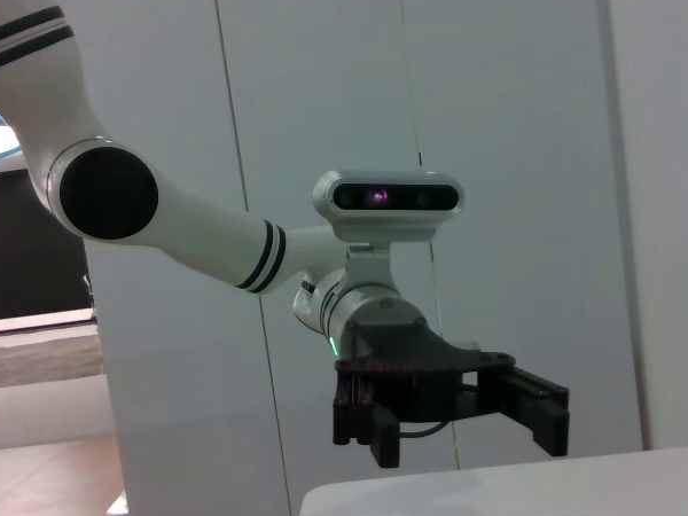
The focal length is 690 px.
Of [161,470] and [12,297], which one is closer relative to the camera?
[161,470]

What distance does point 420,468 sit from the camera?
4.954 ft

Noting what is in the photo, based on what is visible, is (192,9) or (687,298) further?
(192,9)

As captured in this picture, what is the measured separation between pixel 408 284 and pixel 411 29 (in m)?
0.527

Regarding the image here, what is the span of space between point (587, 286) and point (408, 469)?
54.8cm

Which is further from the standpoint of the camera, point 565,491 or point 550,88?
point 550,88

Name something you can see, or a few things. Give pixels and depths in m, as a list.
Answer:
- light-coloured floor (54, 482): 2.904 m

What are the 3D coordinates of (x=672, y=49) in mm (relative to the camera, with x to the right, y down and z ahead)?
(528, -334, 1119)

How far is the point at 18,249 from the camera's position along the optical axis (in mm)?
4562

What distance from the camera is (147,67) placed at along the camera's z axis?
1523mm

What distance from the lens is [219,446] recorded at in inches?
62.30

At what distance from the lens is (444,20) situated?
1.414m

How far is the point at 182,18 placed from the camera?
1.504 m

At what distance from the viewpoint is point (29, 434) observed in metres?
3.602

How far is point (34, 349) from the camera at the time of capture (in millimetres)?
4425

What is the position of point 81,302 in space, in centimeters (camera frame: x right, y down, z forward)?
(-168.4, 28.5, 453.5)

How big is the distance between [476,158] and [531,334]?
0.381m

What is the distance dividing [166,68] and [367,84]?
43.7cm
